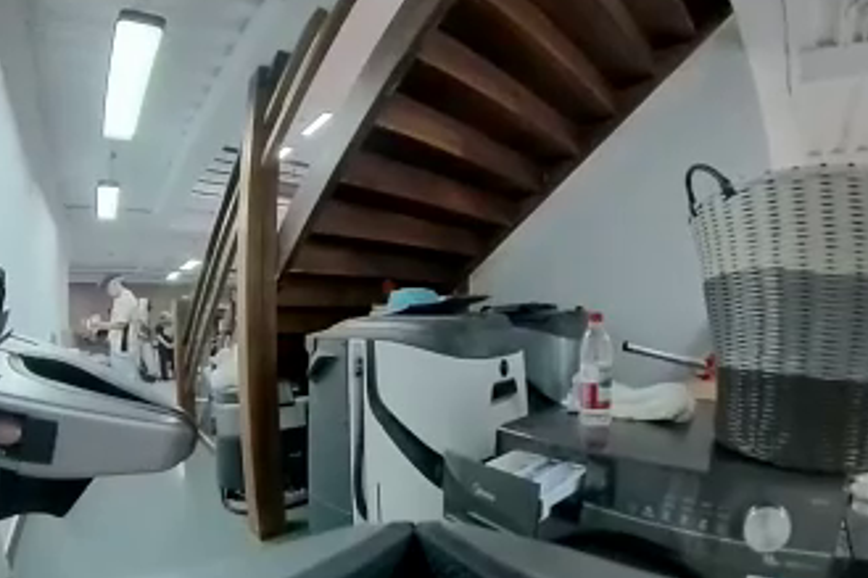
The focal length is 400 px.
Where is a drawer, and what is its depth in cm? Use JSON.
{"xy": [526, 486], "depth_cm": 52.3}
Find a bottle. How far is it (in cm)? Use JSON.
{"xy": [597, 365], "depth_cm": 73.4}
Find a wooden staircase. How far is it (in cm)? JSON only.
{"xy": [265, 328], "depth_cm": 177.6}
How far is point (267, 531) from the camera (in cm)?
176.8
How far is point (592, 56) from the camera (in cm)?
148.6
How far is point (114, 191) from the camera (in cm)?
294.7
